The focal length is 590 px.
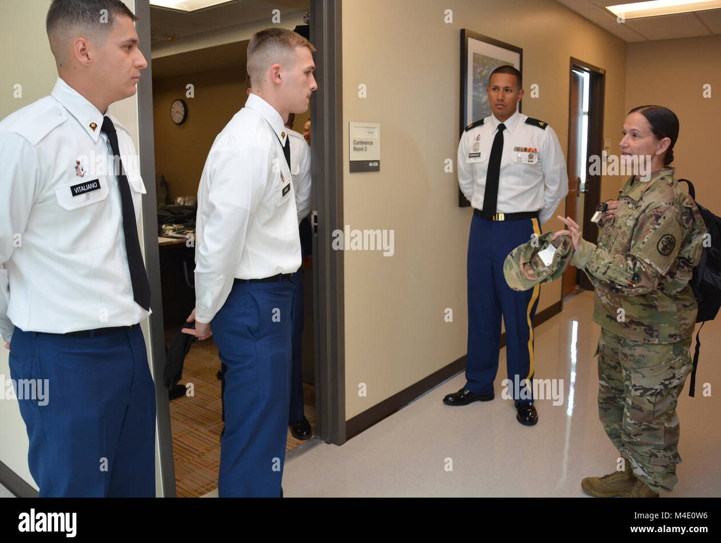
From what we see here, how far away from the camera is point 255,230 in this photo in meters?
1.94

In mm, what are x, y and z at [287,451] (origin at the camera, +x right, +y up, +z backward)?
(-360, -886, -2914)

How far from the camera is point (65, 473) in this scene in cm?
148

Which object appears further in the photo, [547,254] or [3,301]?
[547,254]

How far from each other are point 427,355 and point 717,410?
1.70 m

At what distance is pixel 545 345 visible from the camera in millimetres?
4662

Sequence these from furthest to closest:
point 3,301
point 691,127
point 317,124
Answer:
point 691,127
point 317,124
point 3,301

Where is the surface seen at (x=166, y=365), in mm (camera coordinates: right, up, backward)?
(-663, -321, -2025)

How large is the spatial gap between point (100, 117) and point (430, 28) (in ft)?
7.91

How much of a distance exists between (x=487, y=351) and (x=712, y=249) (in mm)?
1553

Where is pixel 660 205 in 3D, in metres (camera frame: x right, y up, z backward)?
(1.05, 0.23, -2.06)

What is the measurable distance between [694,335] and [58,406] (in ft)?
15.6

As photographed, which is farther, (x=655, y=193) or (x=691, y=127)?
(x=691, y=127)

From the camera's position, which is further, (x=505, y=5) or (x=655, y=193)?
(x=505, y=5)

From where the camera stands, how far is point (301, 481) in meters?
2.63

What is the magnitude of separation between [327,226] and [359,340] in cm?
65

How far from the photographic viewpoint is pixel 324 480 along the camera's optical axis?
8.69 feet

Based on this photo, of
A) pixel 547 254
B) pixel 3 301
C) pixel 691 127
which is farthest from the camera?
pixel 691 127

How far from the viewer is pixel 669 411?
2.21 metres

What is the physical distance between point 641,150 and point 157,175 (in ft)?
23.8

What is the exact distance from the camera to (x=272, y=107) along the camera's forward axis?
2.01m

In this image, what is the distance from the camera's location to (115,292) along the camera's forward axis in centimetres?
157

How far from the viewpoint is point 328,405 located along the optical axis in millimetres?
2992
